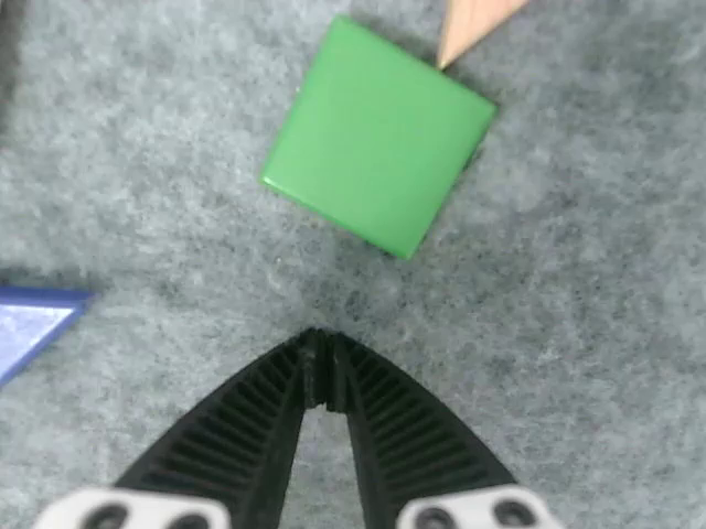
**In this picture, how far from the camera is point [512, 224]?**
approx. 0.110 metres

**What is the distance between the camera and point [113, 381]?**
approx. 0.117 metres

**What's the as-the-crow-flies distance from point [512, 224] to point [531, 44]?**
approx. 0.037 metres

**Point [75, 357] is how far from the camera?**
approx. 0.115 metres

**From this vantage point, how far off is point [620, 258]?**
approx. 0.113 metres

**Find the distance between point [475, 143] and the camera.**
approx. 0.097 metres

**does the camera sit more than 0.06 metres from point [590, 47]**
yes

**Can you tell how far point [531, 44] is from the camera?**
approx. 0.101 metres

